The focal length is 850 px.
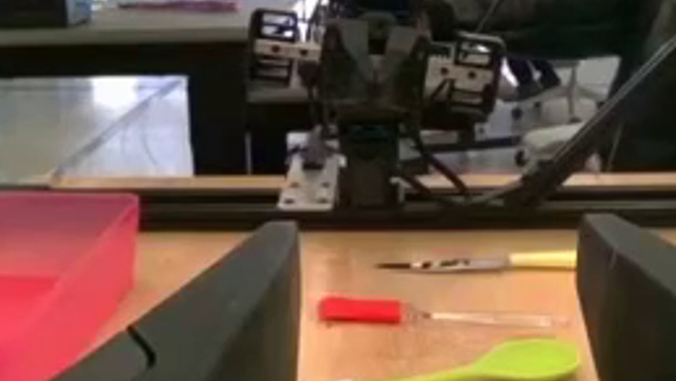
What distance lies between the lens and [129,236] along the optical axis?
647mm

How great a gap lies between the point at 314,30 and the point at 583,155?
30.1 centimetres

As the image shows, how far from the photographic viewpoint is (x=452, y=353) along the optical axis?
1.827 feet

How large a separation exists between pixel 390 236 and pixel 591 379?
277mm

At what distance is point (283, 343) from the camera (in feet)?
0.30

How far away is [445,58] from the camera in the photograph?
62.1cm

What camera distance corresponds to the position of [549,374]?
51.3 cm

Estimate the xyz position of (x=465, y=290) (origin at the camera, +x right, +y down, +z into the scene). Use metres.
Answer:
(0.097, 0.075, 0.650)

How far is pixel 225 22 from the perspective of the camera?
3.830ft

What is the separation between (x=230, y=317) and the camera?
0.258 feet

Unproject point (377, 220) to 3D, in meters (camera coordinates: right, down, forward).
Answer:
(0.037, 0.026, 0.790)

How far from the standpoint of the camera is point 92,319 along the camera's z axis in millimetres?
583

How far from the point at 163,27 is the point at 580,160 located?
0.62m

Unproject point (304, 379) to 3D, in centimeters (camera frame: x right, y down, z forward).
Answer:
(-2.0, 11.4, 52.9)

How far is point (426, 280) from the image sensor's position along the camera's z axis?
668 mm
